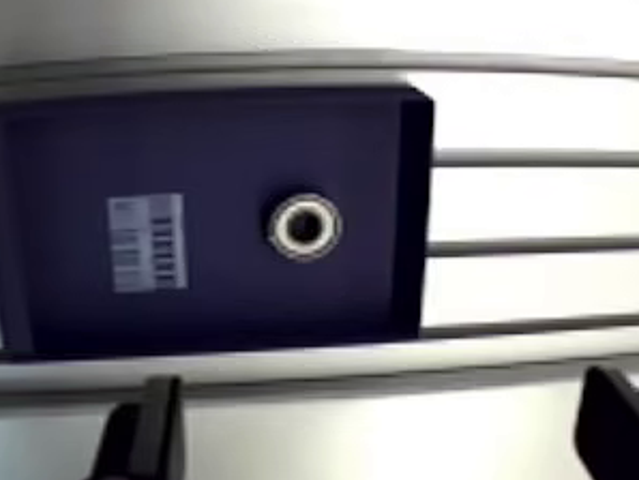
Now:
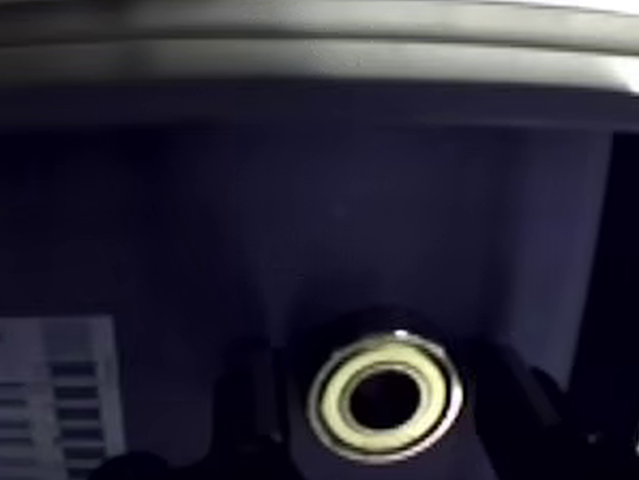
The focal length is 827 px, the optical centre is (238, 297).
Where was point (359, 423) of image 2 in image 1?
[294, 239]
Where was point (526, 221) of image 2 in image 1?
[365, 145]
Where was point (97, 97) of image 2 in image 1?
[179, 95]
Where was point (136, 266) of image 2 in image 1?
[193, 170]
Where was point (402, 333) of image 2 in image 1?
[312, 194]
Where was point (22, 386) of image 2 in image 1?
[136, 231]
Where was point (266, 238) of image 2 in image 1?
[250, 156]
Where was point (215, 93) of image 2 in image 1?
[228, 93]
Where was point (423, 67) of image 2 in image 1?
[315, 80]
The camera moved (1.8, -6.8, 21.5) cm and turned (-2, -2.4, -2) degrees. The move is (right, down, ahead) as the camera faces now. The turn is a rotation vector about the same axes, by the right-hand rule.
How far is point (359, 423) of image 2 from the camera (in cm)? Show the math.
In image 1: (294, 239)
Lens distortion: small
With the camera's turn undone = (294, 239) rotated by (2, 2.4, 2) degrees = (332, 212)
Shift in y = 212 − 423 = -211 px
Pixels from centre = 212 − 297 = -85 px
Depth = (focal length × move down − pixels from centre × move ahead) / shift = (827 × (-6.8) − (-85) × 21.5) / (-211) = (-5623.6 − (-1827.5)) / (-211) = -3796.1 / (-211) = 18.0 cm
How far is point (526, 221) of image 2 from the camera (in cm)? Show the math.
In image 1: (365, 145)
Lens distortion: too large to triangulate
Depth by eye ≈ 16.9 cm
